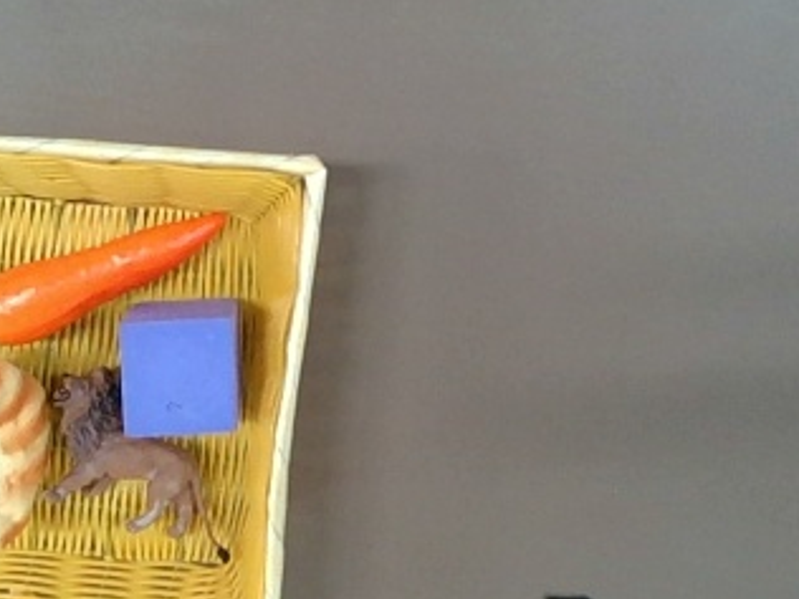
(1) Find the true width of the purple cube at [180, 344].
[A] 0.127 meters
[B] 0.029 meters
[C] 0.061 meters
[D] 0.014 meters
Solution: C
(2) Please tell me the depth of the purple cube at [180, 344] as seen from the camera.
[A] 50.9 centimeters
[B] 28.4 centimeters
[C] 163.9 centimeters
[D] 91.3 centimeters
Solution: A
